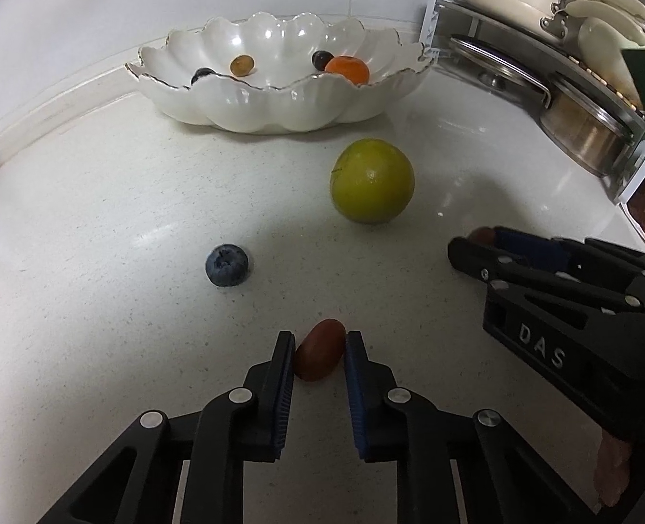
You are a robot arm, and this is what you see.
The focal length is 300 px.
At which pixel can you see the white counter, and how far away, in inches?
(105, 322), 5.0 in
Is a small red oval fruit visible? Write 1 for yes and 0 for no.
1
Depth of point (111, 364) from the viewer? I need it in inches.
It's about 4.5 in away.
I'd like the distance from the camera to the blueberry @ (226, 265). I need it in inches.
I'd estimate 5.4 in.
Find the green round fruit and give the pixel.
(371, 181)
